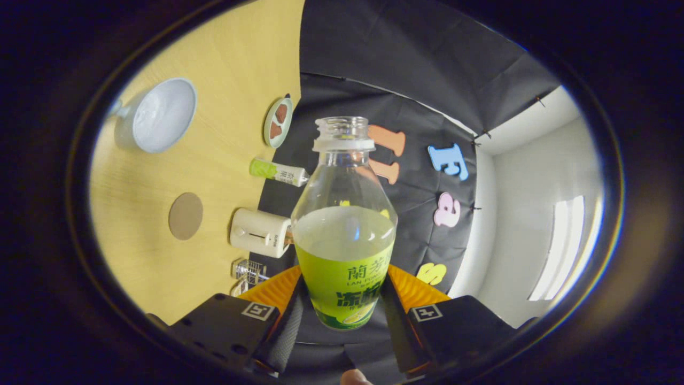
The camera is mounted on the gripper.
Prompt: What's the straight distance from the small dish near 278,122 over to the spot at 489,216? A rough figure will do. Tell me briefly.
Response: The 3D distance between the small dish near 278,122 and the spot at 489,216 comes to 191 centimeters.

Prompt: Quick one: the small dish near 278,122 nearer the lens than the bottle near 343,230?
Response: no

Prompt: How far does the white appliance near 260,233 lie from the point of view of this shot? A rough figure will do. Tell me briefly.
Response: In this image, the depth of the white appliance near 260,233 is roughly 42 centimeters.

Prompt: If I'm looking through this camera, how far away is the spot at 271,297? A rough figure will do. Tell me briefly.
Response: In camera coordinates, the spot at 271,297 has a depth of 8 centimeters.

